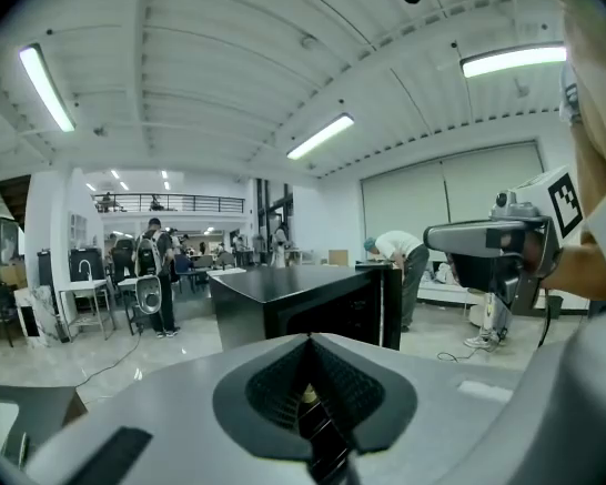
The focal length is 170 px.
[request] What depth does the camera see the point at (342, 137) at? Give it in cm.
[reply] 255.5
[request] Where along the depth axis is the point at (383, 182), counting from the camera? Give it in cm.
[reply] 325.2
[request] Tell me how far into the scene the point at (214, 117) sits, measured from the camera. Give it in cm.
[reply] 184.8
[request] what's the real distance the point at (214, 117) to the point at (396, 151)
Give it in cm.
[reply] 312.8
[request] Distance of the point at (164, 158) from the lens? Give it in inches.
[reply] 91.9
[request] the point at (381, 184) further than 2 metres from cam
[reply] Yes.
